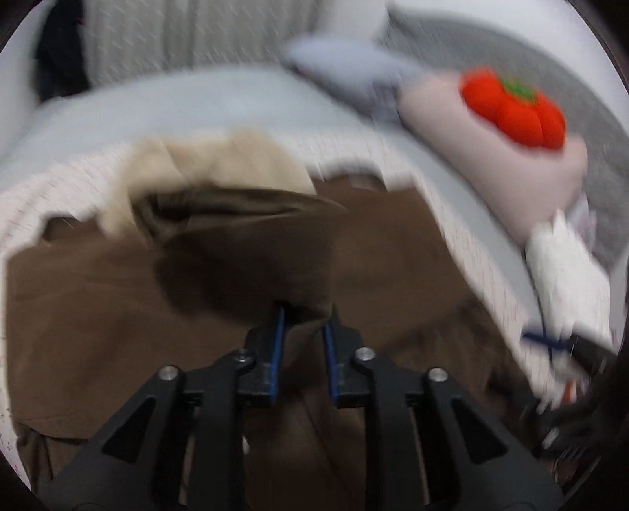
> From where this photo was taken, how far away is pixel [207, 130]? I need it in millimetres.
465
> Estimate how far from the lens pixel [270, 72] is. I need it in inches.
33
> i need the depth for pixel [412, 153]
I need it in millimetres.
558
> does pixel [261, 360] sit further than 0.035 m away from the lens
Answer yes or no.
yes
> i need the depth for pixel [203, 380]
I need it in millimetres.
64
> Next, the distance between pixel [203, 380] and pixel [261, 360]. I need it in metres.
0.02
